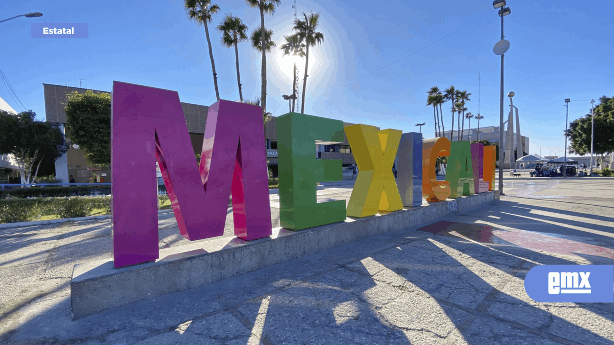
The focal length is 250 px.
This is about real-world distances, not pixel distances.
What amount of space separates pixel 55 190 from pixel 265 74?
603 inches

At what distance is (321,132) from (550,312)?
4.50 m

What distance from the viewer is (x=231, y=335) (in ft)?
8.49

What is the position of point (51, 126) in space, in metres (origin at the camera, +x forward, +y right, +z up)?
(22.98, -23.15, 4.18)

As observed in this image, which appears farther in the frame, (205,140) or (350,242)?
(350,242)

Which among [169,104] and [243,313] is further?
[169,104]

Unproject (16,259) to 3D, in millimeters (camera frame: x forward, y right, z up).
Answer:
(5262, -6018, -1813)

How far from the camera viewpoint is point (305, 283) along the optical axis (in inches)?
150

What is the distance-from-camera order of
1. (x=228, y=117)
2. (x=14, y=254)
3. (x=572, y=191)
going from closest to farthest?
(x=228, y=117) < (x=14, y=254) < (x=572, y=191)

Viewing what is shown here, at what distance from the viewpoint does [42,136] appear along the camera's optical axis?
70.3ft

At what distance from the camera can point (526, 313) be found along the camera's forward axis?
9.57ft

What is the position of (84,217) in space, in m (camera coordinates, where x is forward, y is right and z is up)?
(9.78, -8.56, -1.74)

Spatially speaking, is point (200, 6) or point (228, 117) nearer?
point (228, 117)

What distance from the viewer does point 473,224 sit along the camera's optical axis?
307 inches

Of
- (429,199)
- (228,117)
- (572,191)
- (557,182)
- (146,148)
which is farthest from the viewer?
(557,182)

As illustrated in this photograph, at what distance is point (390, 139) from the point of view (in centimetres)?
726

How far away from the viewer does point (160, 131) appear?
12.3 ft

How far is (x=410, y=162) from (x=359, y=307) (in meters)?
5.84

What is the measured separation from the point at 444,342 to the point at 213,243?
3.74 metres

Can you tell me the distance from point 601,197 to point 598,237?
10.8m

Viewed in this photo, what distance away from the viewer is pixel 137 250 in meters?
3.56

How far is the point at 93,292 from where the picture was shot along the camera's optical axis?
3.09 m

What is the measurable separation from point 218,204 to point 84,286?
1.90 meters
